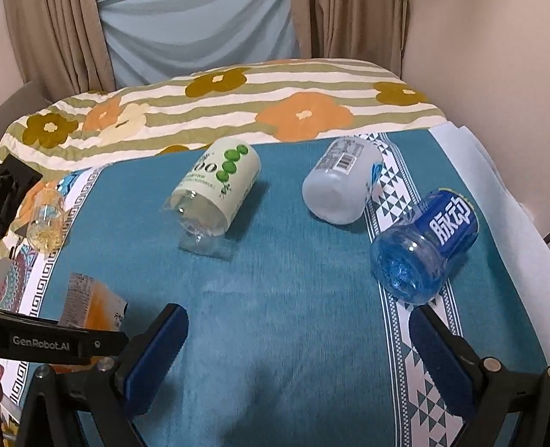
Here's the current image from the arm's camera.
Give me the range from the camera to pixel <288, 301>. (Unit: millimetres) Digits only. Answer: 210
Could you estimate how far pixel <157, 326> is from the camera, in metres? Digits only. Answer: 0.088
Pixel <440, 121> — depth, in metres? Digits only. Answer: 0.586
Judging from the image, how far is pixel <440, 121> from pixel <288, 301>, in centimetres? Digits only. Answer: 67.5
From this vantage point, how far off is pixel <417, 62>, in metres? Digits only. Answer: 0.931
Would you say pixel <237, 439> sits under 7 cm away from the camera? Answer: Nope
